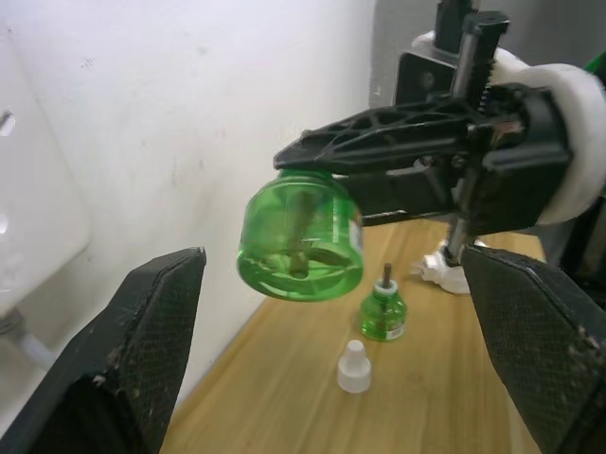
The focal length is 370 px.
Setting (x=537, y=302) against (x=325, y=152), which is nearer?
(x=537, y=302)

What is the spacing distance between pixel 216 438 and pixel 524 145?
0.26m

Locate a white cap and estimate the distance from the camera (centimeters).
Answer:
(352, 367), 28.5 centimeters

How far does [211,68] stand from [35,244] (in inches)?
7.11

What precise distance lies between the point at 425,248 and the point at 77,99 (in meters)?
0.40

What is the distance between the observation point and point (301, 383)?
291 mm

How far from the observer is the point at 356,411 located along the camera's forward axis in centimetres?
26.7

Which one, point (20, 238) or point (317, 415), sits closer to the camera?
point (20, 238)

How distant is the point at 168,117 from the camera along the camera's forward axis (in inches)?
9.40

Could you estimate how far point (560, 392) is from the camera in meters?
0.06

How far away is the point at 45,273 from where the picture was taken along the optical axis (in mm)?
147

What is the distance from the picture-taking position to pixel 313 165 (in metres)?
0.13

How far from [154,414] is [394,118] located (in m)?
0.12

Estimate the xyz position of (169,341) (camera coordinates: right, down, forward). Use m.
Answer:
(-0.026, 0.024, 0.073)

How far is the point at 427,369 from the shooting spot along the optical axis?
29.7cm

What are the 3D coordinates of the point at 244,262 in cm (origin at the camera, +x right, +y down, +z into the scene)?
(-1.9, 1.3, 12.7)

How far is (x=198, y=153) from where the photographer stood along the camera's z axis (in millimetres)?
269

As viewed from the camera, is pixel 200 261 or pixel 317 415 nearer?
pixel 200 261
